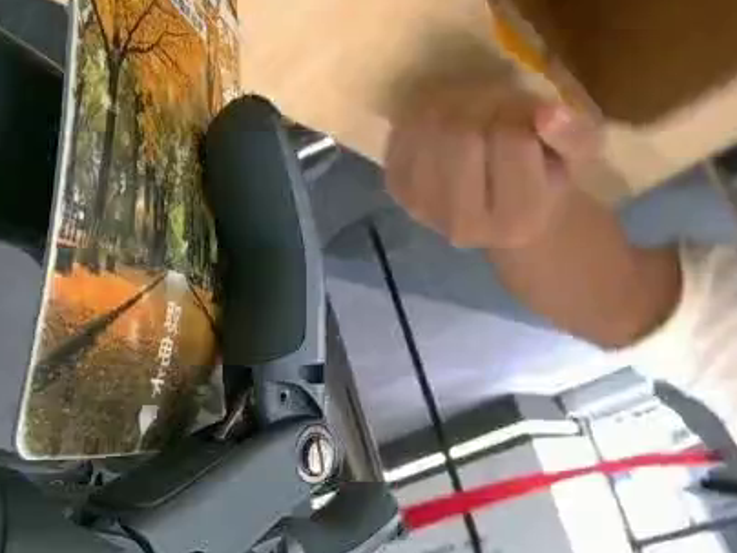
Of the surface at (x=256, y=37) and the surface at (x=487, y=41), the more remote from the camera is the surface at (x=487, y=41).
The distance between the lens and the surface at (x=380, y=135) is 0.456 m.
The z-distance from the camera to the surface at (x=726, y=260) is 0.677 m.
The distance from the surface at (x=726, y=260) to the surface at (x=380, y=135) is 0.358 m.
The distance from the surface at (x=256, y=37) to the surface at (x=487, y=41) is 0.125 m.
